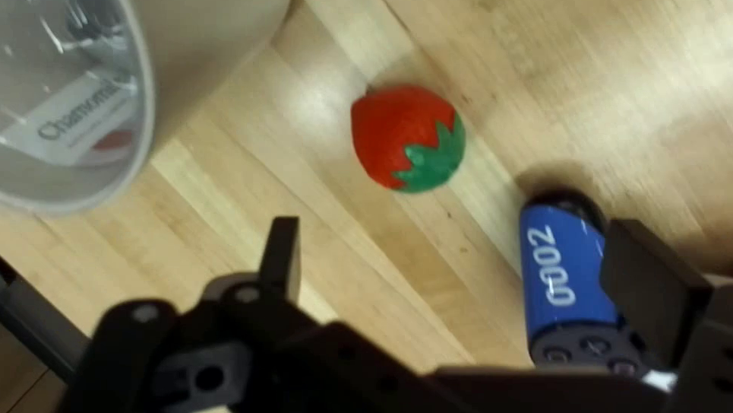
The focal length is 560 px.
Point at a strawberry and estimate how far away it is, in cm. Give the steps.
Position in the image: (404, 135)
Opposite edges: (353, 144), (465, 132)
Size in the image = sqrt((465 - 353)^2 + (144 - 132)^2) = 113 px
True size: about 4.5 cm
Depth = focal length * true size / size in the image = 560 * 4.5 / 113 = 22.3 cm
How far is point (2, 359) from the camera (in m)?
2.263
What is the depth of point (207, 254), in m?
0.328
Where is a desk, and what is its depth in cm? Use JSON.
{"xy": [661, 71], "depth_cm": 20.8}
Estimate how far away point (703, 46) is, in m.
0.200
